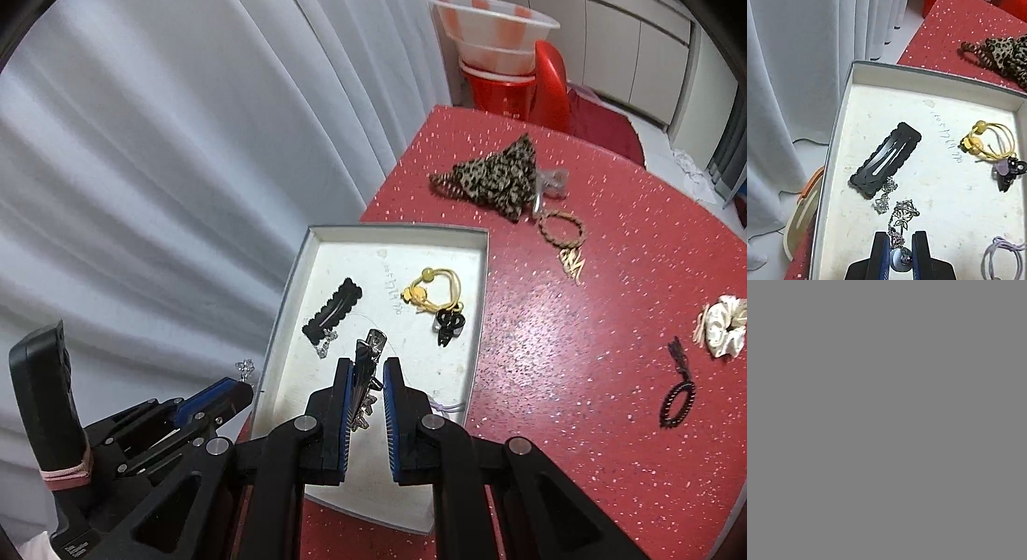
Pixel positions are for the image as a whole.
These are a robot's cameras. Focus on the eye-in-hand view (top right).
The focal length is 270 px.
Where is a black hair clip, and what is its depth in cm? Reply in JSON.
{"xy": [885, 160], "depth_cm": 25.3}
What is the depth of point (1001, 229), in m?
0.25
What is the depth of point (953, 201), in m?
0.25
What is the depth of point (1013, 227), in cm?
25.4
